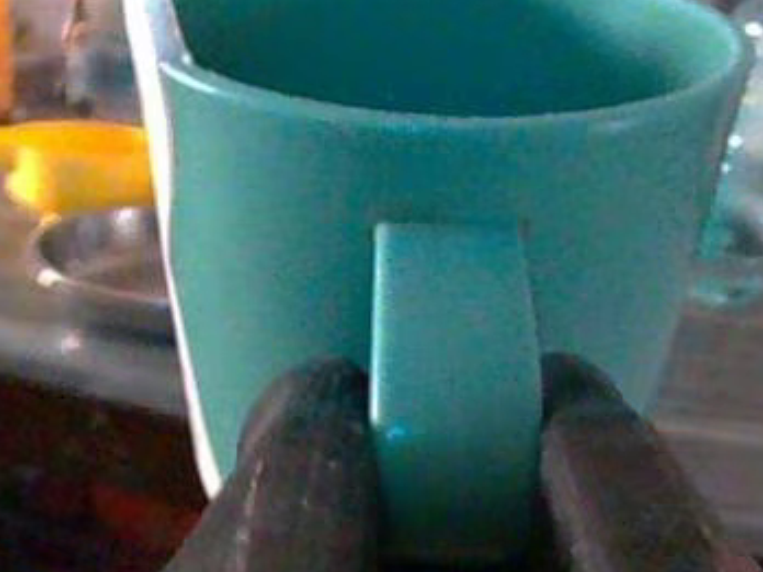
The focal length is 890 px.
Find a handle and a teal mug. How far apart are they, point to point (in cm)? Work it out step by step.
Handle: at (457, 395), depth ≈ 7.5 cm
Teal mug: at (437, 165), depth ≈ 8.7 cm
Difference in the image plane ≈ 2.2 cm
Depth difference = 8.7 - 7.5 = 1.2 cm
Total distance = √(difference in the image plane² + depth difference²) = √(2.2² + 1.2²) = 2.5 cm
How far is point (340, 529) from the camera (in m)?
0.064
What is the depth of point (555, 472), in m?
0.070
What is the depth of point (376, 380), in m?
0.076
